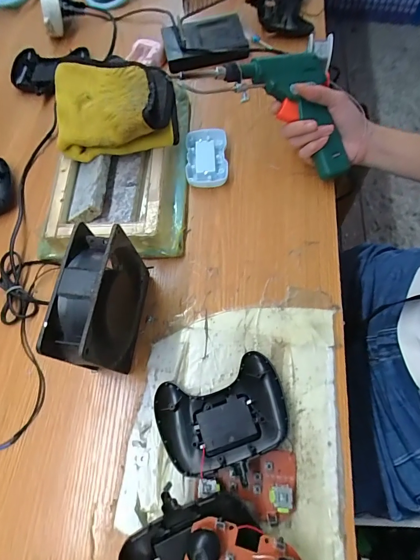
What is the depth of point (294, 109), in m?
0.396
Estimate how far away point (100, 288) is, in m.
0.311
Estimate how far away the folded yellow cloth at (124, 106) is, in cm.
44.0
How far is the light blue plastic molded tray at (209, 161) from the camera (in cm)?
46.0
